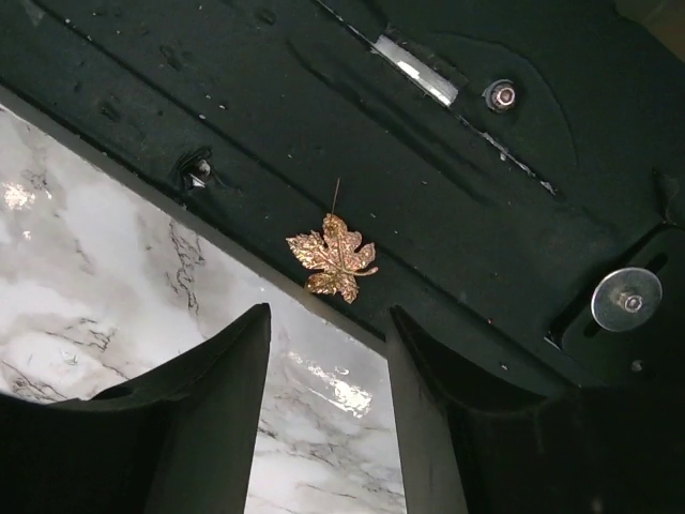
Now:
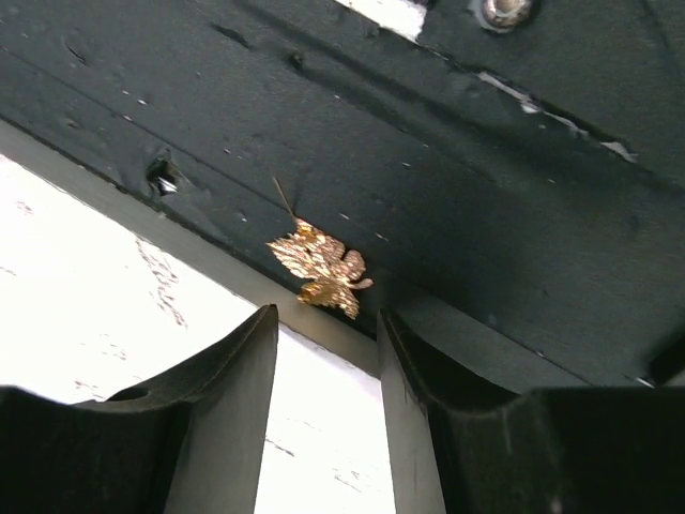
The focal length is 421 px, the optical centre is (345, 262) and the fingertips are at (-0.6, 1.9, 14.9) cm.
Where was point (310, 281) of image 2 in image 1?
[319, 271]
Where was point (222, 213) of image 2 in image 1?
[245, 210]
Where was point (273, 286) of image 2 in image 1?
[281, 276]
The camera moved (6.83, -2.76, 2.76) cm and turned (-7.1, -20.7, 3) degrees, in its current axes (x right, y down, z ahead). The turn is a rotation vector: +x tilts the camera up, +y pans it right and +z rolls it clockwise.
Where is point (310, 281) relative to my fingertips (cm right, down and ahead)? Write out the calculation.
Match in image 1: (319, 271)
Lens distortion: small
Without the rotation = (319, 271) rotated by (7.1, 20.7, -3) degrees = (475, 215)
Parallax in x = 475 - 310 = 165 px
Pixels from centre = 475 - 345 = 130 px
Depth = (focal length · move right - pixels from centre · move ahead) / parallax = (421 · 6.83 - 130 · 2.76) / 165 = (2875.43 - 358.8) / 165 = 2516.63 / 165 = 15.3 cm
Right of the camera = (x - centre x) · depth / focal length = (310 - 345) · 15.3 / 421 = -1.3 cm
Down from the camera = (y - centre y) · depth / focal length = (281 - 262) · 15.3 / 421 = 0.7 cm
Offset = (right, down, depth) - fingertips = (-1.3, 0.7, 15.3) - (-0.6, 1.9, 14.9) = (-0.7, -1.2, 0.4) cm
Is that point where the fingertips would close? maybe
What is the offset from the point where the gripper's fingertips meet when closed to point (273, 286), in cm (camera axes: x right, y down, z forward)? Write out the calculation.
Match in image 1: (281, 276)
Lens distortion: small
Without the rotation = (281, 276) rotated by (7.1, 20.7, -3) degrees = (435, 222)
Parallax in x = 435 - 273 = 162 px
Pixels from centre = 435 - 345 = 90 px
Depth = (focal length · move right - pixels from centre · move ahead) / parallax = (421 · 6.83 - 90 · 2.76) / 162 = (2875.43 - 248.4) / 162 = 2627.03 / 162 = 16.2 cm
Right of the camera = (x - centre x) · depth / focal length = (273 - 345) · 16.2 / 421 = -2.8 cm
Down from the camera = (y - centre y) · depth / focal length = (286 - 262) · 16.2 / 421 = 0.9 cm
Offset = (right, down, depth) - fingertips = (-2.8, 0.9, 16.2) - (-0.6, 1.9, 14.9) = (-2.2, -1.0, 1.3) cm
Is that point where the fingertips would close? no
